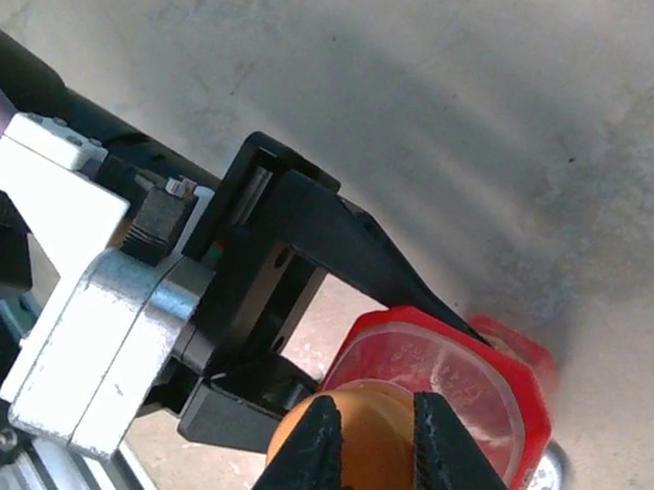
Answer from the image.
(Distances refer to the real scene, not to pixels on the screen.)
Input: How far is the spot at pixel x=277, y=261 to the spot at pixel x=204, y=117?
Output: 9.8 inches
Input: Has the spot at pixel x=52, y=239 got more than 7.9 inches of space between it and the camera?
Output: No
Input: How far into the scene is the spot at pixel x=71, y=363, counting from the camera?
Output: 4.7 inches
